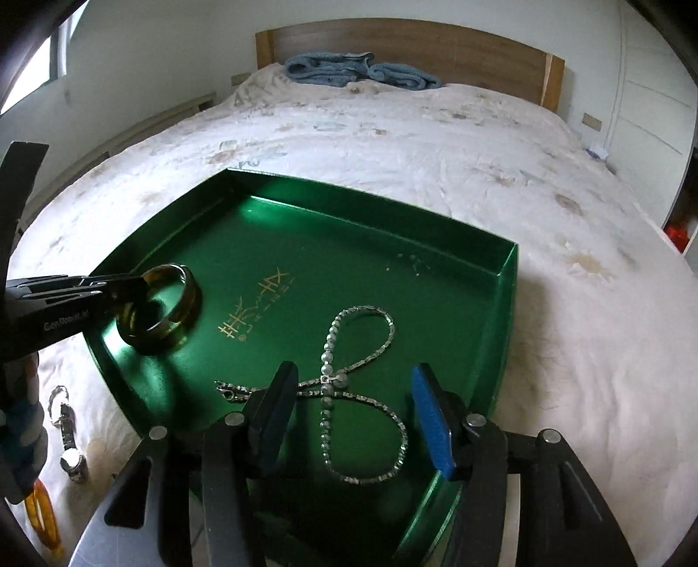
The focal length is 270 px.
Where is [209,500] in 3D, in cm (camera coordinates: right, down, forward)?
(-3.5, 4.8, 4.2)

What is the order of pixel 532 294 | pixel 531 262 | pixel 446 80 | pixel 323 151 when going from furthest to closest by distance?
pixel 446 80
pixel 323 151
pixel 531 262
pixel 532 294

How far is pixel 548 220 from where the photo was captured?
9.74 inches

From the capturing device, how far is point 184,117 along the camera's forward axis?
1.238 meters

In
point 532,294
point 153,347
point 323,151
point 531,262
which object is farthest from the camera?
point 323,151

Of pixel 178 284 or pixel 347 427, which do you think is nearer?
pixel 347 427

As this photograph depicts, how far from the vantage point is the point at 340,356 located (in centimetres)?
14.7

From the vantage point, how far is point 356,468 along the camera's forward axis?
0.354 ft

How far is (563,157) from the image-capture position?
0.505 meters

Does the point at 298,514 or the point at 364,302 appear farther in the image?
the point at 364,302

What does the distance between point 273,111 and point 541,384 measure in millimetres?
960

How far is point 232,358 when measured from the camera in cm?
14.4

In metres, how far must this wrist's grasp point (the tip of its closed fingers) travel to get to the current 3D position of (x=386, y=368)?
0.021

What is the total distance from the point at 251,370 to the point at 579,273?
0.282 meters

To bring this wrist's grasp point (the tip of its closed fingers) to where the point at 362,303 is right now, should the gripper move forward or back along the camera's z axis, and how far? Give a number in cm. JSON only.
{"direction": "forward", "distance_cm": 4.3}

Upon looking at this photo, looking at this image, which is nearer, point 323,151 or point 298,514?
point 298,514

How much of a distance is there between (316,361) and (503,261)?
0.494 ft

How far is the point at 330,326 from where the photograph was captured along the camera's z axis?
0.528 feet

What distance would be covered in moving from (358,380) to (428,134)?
51.5 cm

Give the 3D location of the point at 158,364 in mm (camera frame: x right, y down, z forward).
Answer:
(-128, 44, 136)

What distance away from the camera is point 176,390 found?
0.127 metres

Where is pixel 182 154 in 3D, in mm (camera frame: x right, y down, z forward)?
(-392, -323, 451)

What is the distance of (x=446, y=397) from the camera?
9.2 centimetres

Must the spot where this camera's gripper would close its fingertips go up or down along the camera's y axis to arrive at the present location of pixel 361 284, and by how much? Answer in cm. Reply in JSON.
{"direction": "up", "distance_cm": 4.5}

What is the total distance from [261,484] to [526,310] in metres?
0.196

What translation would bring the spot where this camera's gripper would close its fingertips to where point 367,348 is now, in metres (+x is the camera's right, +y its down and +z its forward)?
(0.005, -0.007, 0.021)
